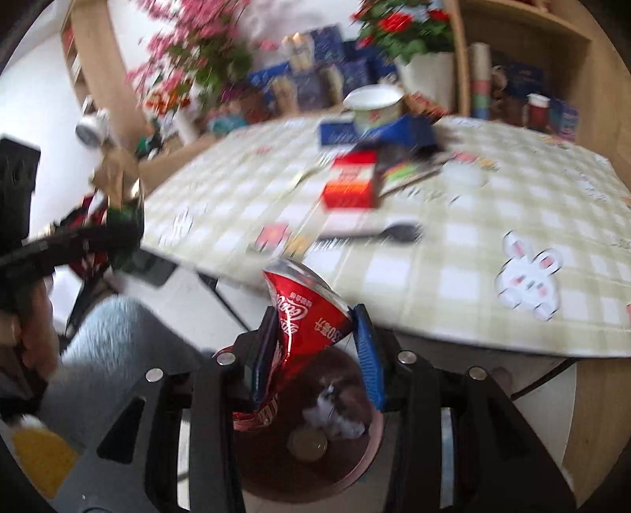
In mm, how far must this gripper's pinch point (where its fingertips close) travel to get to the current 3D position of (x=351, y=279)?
89

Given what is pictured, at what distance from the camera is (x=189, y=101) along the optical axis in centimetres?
99.1

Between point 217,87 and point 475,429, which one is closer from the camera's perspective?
point 475,429

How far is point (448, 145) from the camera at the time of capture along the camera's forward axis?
13.85 inches

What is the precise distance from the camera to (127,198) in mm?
123

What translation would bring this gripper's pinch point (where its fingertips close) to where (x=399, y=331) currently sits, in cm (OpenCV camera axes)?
(6.2, 2.3, 4.0)

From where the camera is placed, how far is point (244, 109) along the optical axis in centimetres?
77.1

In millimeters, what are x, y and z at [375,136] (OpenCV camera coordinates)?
(72, -140, 262)

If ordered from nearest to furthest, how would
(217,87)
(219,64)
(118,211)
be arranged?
(118,211) → (219,64) → (217,87)

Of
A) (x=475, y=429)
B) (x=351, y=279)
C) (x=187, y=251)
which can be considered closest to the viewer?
(x=475, y=429)

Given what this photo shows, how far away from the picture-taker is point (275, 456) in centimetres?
35.9

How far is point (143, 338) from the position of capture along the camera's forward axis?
243mm

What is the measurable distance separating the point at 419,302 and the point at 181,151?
1.32m

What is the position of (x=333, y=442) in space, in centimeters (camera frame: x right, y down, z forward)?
(3.7, 40.7, 40.4)

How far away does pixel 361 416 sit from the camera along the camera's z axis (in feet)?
1.39

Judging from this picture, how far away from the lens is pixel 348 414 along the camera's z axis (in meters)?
0.42

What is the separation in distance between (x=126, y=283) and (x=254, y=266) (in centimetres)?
145.2

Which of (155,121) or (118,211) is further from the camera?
(155,121)

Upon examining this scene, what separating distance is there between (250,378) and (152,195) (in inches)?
26.73

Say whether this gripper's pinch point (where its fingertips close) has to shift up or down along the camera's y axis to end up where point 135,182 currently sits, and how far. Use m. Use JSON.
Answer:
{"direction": "up", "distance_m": 0.084}

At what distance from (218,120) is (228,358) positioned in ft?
3.25

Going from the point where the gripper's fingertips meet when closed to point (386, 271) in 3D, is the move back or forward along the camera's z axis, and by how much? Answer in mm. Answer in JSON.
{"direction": "forward", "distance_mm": 79}

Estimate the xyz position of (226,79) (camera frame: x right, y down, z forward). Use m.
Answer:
(-0.436, -0.844, 0.904)

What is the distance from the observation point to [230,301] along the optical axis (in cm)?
88.4

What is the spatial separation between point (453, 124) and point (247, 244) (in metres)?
0.49

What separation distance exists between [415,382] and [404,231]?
0.19 m

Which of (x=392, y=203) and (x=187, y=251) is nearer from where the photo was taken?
(x=392, y=203)
